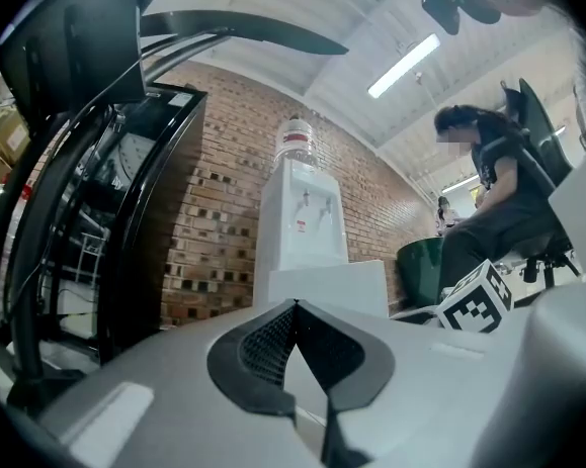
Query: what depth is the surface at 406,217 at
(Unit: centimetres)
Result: 214.2 centimetres
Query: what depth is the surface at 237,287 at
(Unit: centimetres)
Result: 69.8 centimetres
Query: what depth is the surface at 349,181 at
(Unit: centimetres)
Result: 149.3 centimetres
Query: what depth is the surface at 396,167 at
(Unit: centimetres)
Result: 270.0 centimetres
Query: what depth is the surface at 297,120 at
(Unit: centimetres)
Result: 77.9 centimetres
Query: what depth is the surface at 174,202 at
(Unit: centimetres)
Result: 52.8 centimetres
